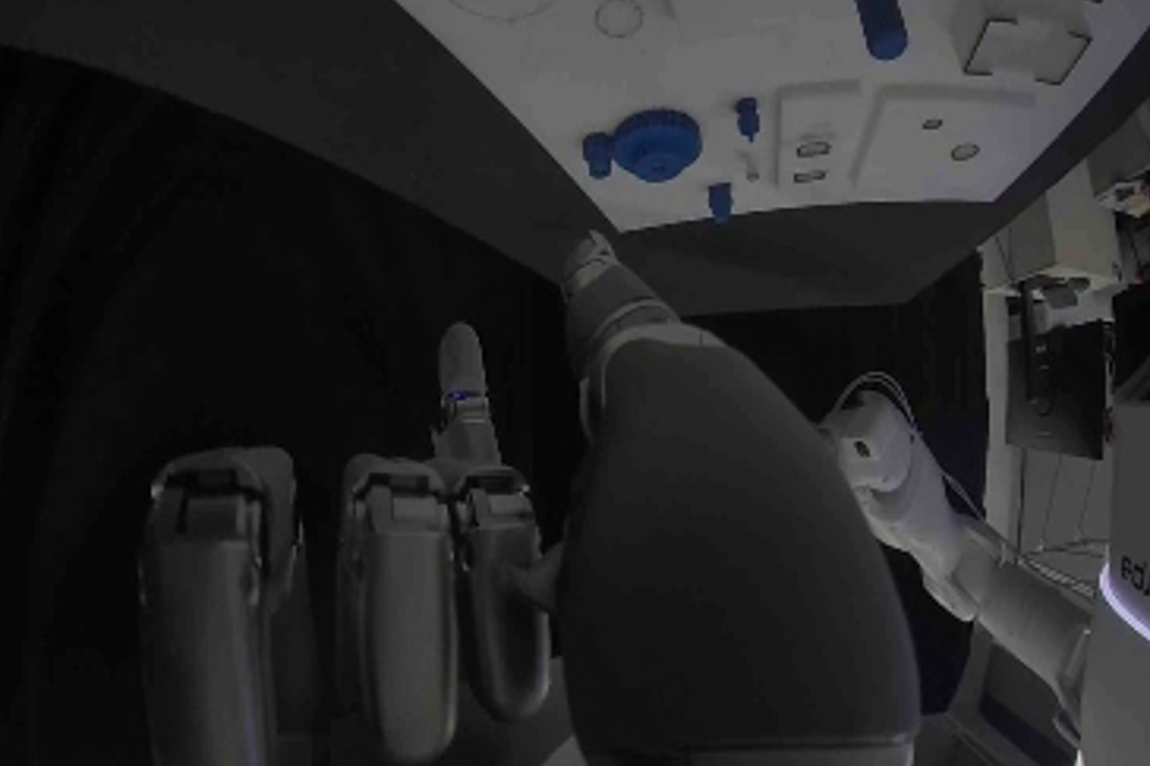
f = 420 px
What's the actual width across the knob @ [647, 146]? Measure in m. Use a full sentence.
The knob @ [647, 146] is roughly 0.041m across.
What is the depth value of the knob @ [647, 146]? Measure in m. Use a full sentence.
The knob @ [647, 146] is at a depth of 0.247m.
